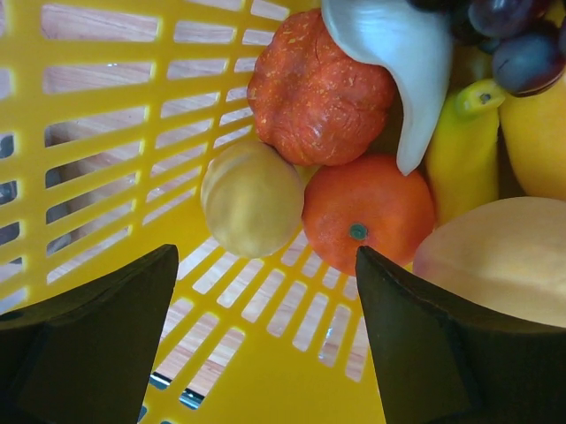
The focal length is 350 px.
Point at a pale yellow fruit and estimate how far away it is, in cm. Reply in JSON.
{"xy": [252, 199], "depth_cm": 17.8}
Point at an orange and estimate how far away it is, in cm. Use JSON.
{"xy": [367, 212], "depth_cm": 18.5}
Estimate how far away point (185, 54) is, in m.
0.138
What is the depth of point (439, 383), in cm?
7.3
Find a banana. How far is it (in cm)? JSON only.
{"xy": [460, 150], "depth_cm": 15.9}
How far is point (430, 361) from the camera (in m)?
0.077
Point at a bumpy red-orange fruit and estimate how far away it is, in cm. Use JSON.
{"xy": [318, 88], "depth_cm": 16.0}
